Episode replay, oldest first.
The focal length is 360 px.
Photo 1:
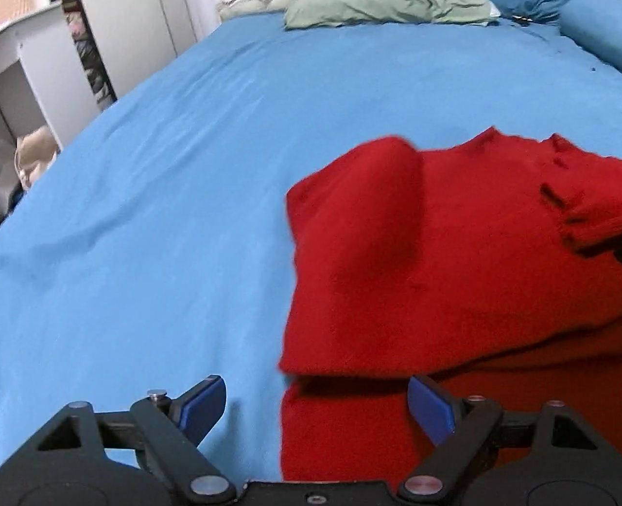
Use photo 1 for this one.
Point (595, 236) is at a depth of 7 inches.
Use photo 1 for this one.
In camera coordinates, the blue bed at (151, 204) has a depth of 12 inches.
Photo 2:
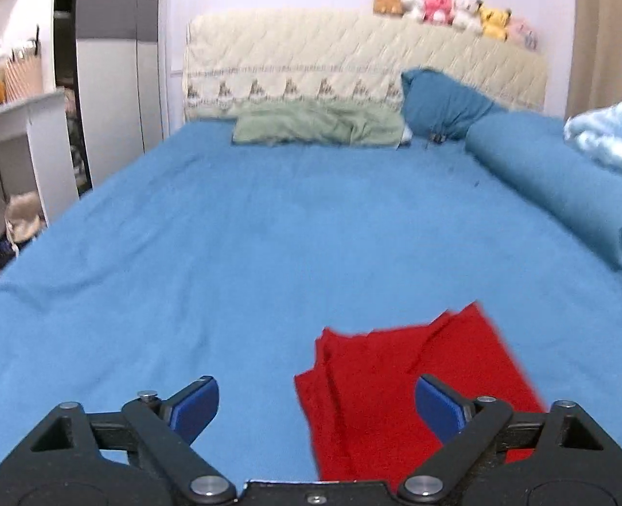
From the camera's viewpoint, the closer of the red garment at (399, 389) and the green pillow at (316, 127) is the red garment.
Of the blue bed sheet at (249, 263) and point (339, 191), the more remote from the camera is point (339, 191).
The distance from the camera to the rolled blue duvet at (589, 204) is 23 inches.
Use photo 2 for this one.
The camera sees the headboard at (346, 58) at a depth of 58 inches.
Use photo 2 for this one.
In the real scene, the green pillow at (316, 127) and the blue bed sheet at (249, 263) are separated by 33 inches, point to point.
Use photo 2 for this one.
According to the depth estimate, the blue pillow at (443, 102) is 55 inches from the camera.
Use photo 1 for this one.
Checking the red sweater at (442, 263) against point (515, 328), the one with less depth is point (515, 328).
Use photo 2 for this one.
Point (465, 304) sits 18 inches from the camera.
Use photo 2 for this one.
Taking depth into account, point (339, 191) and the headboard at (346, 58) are 39 inches apart.
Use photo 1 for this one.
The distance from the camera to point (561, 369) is 6 inches.
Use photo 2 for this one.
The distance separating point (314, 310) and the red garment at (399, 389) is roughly 6 inches.
